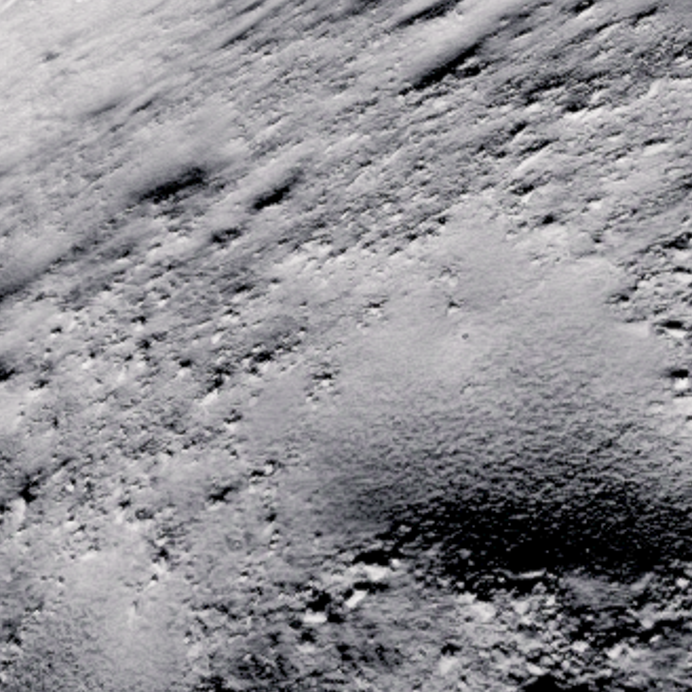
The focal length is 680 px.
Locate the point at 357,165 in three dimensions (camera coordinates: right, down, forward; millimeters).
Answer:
(68, -1072, 3837)

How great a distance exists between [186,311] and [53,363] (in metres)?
1.01

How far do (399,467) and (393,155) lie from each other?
203cm

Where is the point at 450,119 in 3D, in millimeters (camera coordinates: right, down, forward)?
(579, -1267, 3591)

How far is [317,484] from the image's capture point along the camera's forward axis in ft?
7.92

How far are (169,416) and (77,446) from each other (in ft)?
1.94

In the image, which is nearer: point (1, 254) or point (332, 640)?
point (332, 640)

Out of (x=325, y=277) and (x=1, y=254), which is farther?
(x=1, y=254)

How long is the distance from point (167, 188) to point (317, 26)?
7.36 feet

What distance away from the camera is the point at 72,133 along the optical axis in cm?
825

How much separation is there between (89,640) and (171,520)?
449 mm

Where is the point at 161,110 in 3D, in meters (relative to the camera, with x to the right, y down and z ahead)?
(-1.97, -2.52, 6.83)

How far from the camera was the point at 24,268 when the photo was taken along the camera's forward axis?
5.58 meters

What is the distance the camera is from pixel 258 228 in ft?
13.0

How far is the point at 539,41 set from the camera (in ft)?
11.9

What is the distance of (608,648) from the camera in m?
1.63

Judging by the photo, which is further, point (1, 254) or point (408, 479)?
point (1, 254)

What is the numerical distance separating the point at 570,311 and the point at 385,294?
0.85 m

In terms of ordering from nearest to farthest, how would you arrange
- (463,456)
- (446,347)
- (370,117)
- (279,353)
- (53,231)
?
(463,456) → (446,347) → (279,353) → (370,117) → (53,231)

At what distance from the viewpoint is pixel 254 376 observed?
119 inches

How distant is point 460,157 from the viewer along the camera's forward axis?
3.26 m

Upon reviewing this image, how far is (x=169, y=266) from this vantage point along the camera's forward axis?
14.0 feet

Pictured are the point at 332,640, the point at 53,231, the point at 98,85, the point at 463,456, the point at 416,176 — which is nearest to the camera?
the point at 332,640
